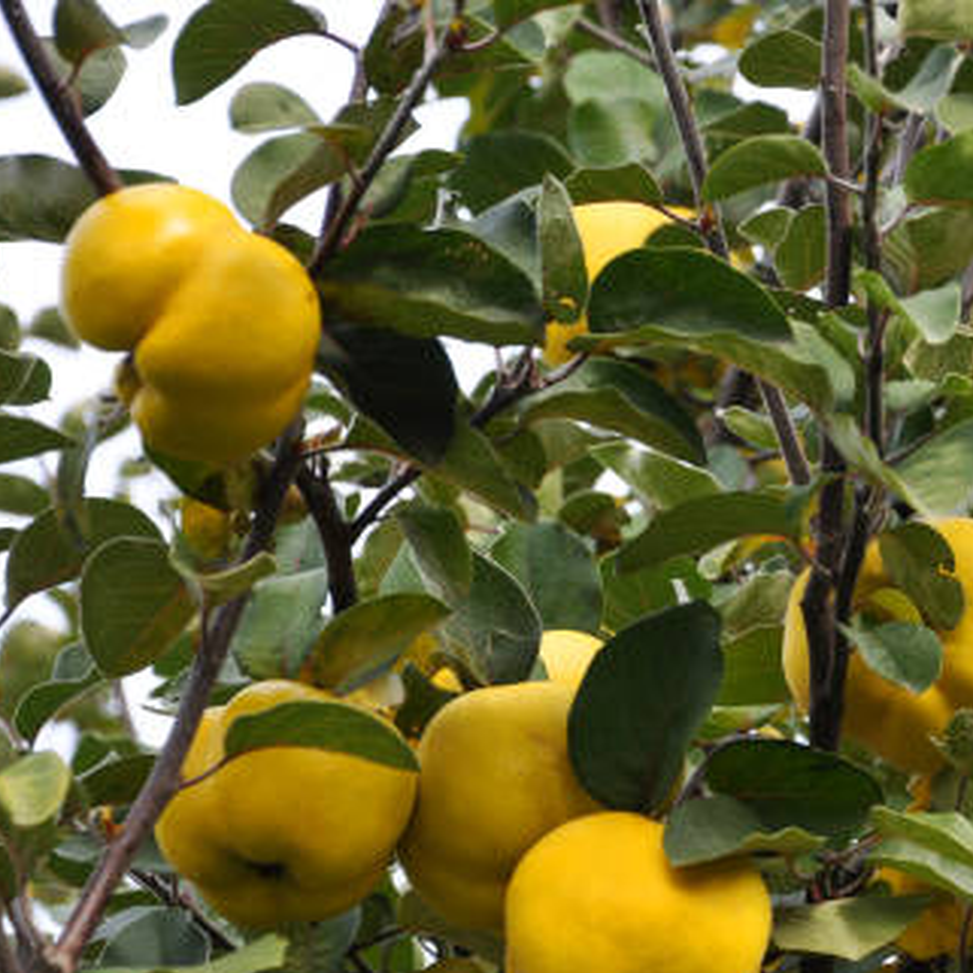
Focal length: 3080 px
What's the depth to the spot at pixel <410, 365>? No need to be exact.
1.01 meters, roughly.
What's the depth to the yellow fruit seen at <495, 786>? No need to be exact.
1.05 meters, roughly.
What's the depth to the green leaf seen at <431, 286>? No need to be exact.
0.98 meters, roughly.
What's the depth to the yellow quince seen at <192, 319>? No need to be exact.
0.92 meters, roughly.
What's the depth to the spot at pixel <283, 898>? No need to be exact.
1.05 meters, roughly.
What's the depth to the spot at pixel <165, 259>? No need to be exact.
0.92 meters, roughly.
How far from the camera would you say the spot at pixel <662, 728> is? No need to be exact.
It's roughly 1.04 meters from the lens.
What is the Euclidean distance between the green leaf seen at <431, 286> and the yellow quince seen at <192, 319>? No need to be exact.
About 0.09 meters apart.
